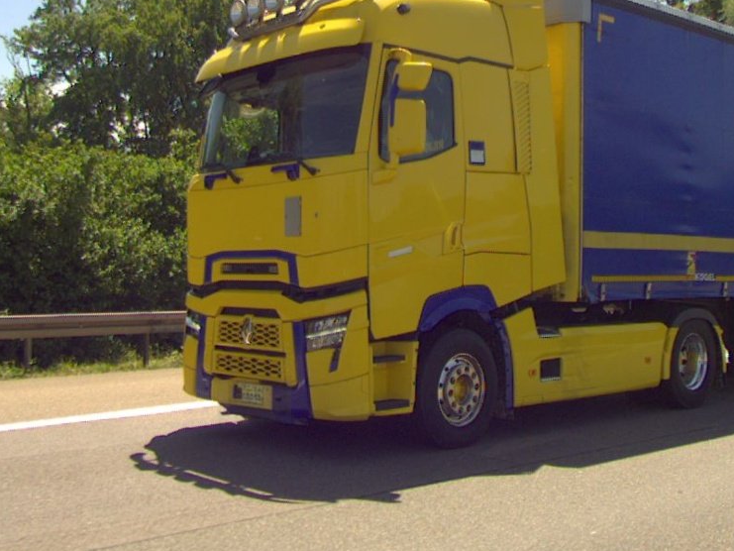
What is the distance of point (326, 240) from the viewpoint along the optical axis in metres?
8.18

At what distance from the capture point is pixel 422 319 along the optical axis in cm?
805

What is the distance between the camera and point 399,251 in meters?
7.90

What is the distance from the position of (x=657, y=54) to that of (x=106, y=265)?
10.1 m

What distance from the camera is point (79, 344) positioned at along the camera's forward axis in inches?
640

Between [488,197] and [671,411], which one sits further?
[671,411]

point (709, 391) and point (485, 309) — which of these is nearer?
point (485, 309)

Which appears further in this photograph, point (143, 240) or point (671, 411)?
point (143, 240)

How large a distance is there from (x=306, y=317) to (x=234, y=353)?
1.15 meters

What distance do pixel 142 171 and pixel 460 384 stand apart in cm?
1171

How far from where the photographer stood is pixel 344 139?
27.7ft

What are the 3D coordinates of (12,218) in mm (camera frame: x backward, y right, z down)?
(-15121, -5598, -869)

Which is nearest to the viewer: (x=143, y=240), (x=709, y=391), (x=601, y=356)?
(x=601, y=356)

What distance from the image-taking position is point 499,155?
8.65m

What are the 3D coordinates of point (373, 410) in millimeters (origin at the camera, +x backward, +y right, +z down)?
(-7835, 47, 1027)

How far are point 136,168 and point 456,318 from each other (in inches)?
459

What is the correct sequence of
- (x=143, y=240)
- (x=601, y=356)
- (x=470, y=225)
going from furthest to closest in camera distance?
(x=143, y=240), (x=601, y=356), (x=470, y=225)

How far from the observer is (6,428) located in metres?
9.41

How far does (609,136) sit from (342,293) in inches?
130

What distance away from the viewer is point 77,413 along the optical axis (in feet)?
32.5

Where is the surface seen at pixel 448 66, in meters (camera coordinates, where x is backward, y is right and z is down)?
(-7.90, 0.64, -1.60)

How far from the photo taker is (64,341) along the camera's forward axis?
15.6 meters

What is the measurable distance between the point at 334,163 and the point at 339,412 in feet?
6.59
